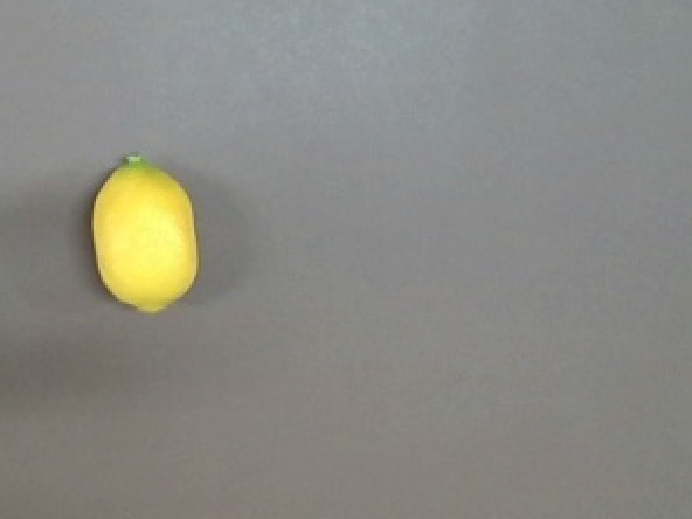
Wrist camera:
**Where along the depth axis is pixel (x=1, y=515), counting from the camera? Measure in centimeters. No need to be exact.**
around 57 cm

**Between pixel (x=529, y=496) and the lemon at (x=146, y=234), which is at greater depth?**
pixel (x=529, y=496)

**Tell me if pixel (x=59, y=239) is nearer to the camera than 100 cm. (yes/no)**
yes

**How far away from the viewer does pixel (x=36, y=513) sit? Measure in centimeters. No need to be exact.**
around 57 cm

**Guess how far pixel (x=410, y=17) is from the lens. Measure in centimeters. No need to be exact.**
around 56 cm

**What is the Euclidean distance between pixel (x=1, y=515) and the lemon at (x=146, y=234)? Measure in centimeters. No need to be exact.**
around 23 cm

